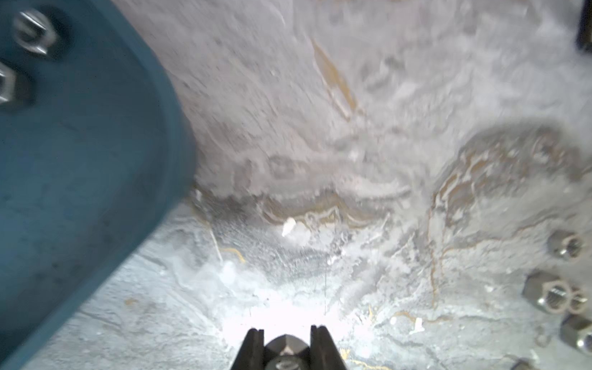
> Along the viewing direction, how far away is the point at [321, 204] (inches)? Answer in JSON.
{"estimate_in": 6.4}
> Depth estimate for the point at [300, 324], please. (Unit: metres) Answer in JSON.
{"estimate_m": 0.163}
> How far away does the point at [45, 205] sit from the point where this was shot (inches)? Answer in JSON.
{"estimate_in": 5.4}
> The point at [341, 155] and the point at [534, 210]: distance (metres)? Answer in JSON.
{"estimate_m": 0.147}
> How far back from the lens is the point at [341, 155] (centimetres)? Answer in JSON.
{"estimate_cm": 16.2}
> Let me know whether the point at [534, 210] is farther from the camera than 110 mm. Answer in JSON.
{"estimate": true}
